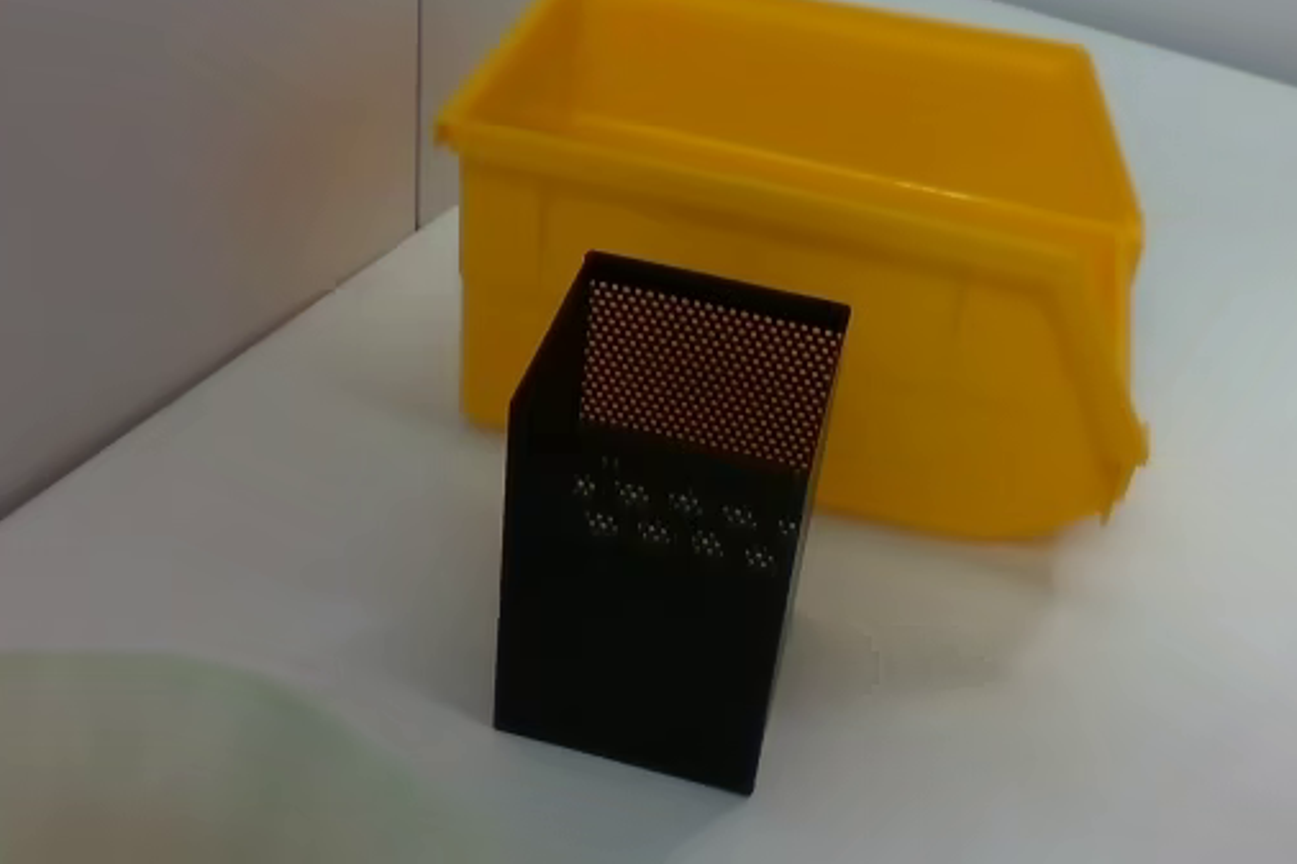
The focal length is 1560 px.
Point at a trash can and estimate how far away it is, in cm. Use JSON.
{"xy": [818, 275], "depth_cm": 45.2}
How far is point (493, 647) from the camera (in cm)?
44.7
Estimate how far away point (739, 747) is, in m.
0.403
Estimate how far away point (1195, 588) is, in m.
0.497
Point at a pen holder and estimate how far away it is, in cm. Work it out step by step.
Pixel: (665, 557)
Edge pixels: (601, 755), (698, 272)
Size in the image = √((698 - 601)² + (755 - 272)²) = 493 px
Actual size ≈ 13.0 cm
Depth = focal length × actual size / size in the image = 1560 × 13.0 / 493 = 41.1 cm
